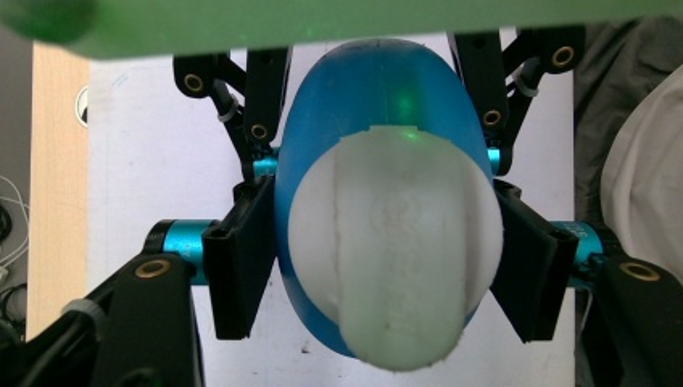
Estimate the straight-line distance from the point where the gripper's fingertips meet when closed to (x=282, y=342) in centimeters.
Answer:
28.9

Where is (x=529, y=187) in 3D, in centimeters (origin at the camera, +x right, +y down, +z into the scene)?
(17.9, -0.6, 33.3)

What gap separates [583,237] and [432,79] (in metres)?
0.05

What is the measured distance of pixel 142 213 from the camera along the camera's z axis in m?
0.37

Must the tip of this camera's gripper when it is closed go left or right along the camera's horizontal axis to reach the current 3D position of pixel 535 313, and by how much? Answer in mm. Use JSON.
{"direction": "right", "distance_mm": 34}

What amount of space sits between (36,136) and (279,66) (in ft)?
1.50

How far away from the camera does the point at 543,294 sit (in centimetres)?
7.6

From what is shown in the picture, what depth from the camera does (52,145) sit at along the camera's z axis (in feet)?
1.34

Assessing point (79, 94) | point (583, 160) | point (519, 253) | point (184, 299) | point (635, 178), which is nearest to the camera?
point (184, 299)

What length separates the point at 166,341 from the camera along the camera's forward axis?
2.06 inches

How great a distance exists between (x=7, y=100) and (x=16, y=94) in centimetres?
3.8

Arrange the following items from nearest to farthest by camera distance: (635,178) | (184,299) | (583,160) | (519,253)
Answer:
(184,299) < (519,253) < (635,178) < (583,160)

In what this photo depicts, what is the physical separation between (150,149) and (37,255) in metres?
0.20

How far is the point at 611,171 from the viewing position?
0.34 metres

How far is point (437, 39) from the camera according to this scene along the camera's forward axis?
346 millimetres

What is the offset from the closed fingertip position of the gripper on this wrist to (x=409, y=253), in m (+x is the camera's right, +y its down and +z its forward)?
(0.001, 0.002, -0.057)

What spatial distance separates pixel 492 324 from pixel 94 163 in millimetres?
447

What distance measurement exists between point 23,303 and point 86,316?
1.50 m

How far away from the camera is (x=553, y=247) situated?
72mm

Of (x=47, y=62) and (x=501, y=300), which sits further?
(x=47, y=62)

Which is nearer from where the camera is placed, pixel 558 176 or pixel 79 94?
pixel 558 176

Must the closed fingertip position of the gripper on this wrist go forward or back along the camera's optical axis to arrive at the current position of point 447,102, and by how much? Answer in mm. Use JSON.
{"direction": "back", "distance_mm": 35}

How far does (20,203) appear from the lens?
45.06 inches

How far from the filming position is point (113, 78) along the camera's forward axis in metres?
0.38

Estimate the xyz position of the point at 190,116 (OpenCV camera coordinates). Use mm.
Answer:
(-160, -81, 370)

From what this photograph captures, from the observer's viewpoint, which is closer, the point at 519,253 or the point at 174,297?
the point at 174,297

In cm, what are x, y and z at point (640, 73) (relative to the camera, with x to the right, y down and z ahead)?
(29.3, -11.8, 34.1)
